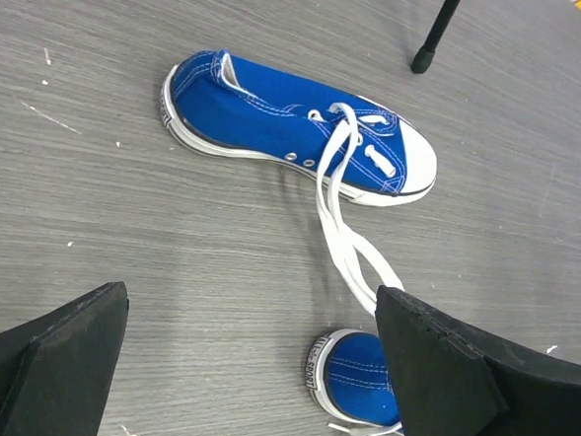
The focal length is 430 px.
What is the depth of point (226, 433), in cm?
28.9
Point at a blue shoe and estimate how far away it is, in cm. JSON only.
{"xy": [244, 110], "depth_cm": 26.9}
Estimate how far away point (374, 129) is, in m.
0.34
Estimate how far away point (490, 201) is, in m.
0.49
